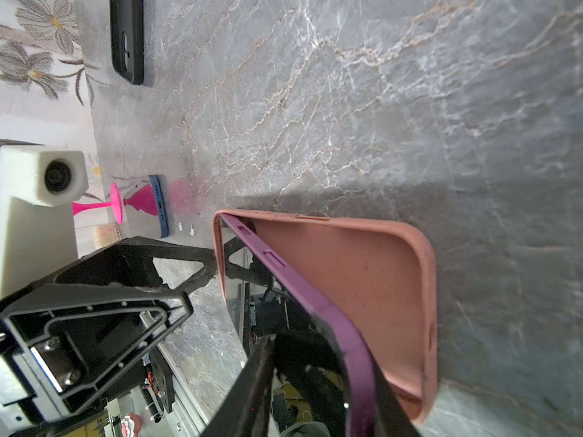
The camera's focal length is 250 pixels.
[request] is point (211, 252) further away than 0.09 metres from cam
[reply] yes
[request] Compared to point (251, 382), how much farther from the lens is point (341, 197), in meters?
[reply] ~0.040 metres
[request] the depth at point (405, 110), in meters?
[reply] ~0.085 metres
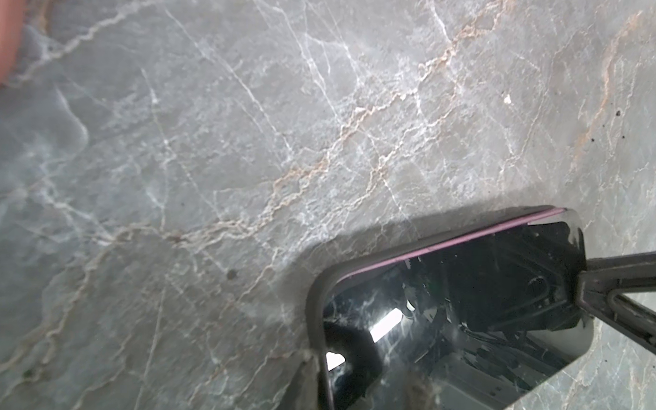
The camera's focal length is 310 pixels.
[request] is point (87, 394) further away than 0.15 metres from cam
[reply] no
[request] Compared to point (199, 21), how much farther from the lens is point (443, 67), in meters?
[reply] ~0.040 metres
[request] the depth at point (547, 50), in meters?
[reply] ~0.171 metres
